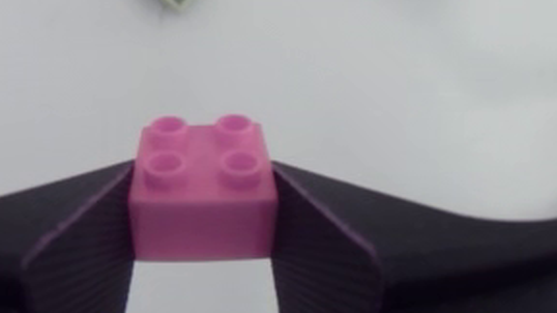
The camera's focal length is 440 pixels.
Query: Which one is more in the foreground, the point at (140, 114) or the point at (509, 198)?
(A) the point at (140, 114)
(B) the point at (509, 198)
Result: A
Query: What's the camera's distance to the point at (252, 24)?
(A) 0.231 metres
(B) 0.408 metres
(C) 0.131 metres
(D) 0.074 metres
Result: A
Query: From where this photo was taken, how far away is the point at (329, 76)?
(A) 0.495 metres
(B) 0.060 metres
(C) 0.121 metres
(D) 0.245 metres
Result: D
